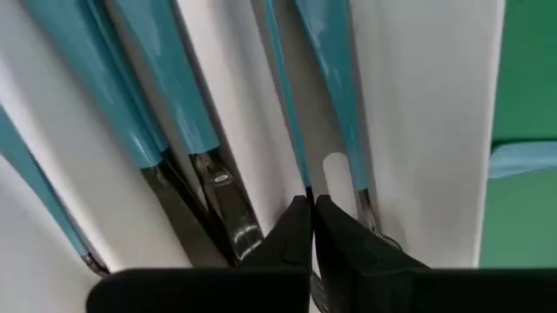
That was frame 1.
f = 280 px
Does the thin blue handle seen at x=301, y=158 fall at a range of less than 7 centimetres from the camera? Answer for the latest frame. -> No
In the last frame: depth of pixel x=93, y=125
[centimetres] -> 10.4
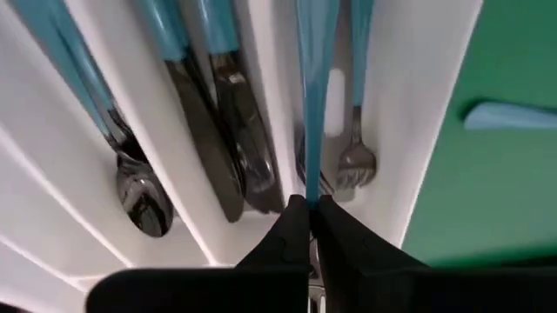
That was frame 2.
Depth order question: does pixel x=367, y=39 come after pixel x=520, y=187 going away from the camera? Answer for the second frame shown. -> No
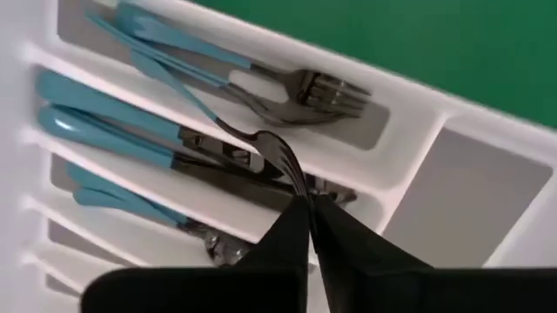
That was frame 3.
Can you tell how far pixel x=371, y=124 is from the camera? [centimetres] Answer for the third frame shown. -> 17.7
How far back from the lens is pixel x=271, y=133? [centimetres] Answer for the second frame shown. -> 15.1
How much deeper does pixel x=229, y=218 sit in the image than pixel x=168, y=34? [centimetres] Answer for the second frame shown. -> 8.1
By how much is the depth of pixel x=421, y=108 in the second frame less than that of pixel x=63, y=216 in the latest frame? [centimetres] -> 10.6
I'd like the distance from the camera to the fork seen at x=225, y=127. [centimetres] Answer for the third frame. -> 17.8
